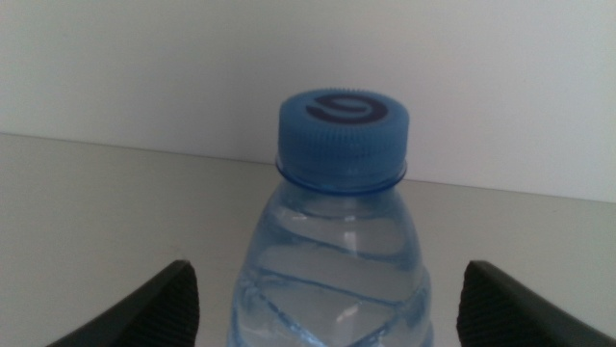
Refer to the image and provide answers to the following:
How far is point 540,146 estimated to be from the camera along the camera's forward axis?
36.3 centimetres

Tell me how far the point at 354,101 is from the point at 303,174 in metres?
0.081

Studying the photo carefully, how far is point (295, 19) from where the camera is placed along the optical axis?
337 mm

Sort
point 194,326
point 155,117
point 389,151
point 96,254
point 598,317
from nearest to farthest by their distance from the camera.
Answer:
point 194,326 < point 598,317 < point 96,254 < point 389,151 < point 155,117

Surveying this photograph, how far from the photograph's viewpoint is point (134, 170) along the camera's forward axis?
1.333ft

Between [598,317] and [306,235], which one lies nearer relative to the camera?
[598,317]

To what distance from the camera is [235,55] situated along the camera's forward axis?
363 mm

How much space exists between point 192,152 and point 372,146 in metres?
0.175

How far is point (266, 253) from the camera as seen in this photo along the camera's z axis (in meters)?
0.310

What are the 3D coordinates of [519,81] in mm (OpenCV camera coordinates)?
(167, -72, 335)

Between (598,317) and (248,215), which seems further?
(248,215)

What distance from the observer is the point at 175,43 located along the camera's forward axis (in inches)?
14.43

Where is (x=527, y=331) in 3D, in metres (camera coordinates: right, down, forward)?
(0.044, 0.031, 0.086)

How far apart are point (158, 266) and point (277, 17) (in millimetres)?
204

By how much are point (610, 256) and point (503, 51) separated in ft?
0.551

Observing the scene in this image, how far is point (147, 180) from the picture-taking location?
15.43 inches

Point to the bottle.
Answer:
(337, 193)

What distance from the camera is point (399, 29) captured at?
0.327m
